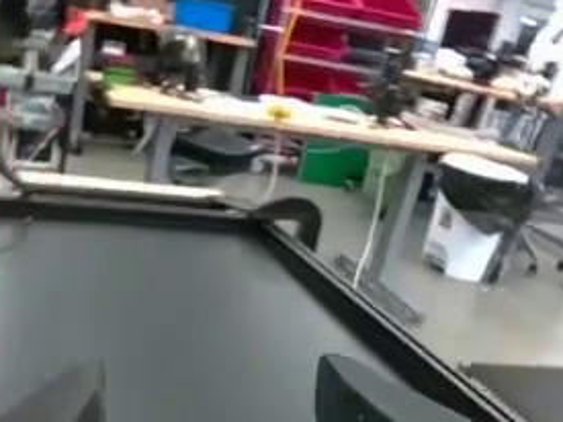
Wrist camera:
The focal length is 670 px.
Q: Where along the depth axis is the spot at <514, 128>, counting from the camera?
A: approx. 12.7 ft
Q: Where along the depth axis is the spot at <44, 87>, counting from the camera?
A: approx. 6.7 ft
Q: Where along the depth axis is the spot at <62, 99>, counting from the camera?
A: approx. 7.1 ft
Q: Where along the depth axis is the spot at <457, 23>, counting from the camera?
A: approx. 15.1 ft
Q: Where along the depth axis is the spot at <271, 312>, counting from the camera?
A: approx. 1.9 ft
